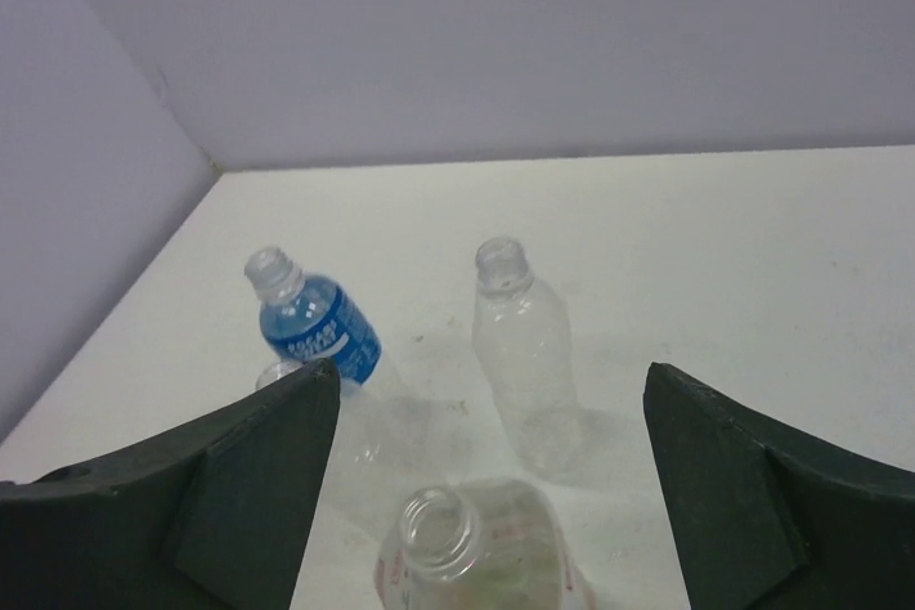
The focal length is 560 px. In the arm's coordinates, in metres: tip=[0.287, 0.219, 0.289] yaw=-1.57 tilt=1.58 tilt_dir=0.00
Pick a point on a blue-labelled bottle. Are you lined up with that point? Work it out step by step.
Blue-labelled bottle: at (314, 326)
Where the gripper would land if lowered vertically: (565, 529)
Gap right in the image ≈ -0.154 m
Gap up in the image ≈ 0.141 m
Image right, in the arm's axes = (cos(yaw), sin(yaw)) = (cos(-1.57), sin(-1.57)) = (0.001, -1.000)
Image up, in the arm's axes = (-sin(yaw), cos(yaw)) = (1.000, 0.001)
Move = gap right × image right + gap up × image up = -0.154 × (0.001, -1.000) + 0.141 × (1.000, 0.001) = (0.141, 0.154) m
Goal = tip + move = (0.287, 0.219) + (0.141, 0.154) = (0.428, 0.373) m
Length of the move = √(0.141² + 0.154²) = 0.209 m
Lined up (within 0.02 m)? 0.209 ≥ 0.02, so no
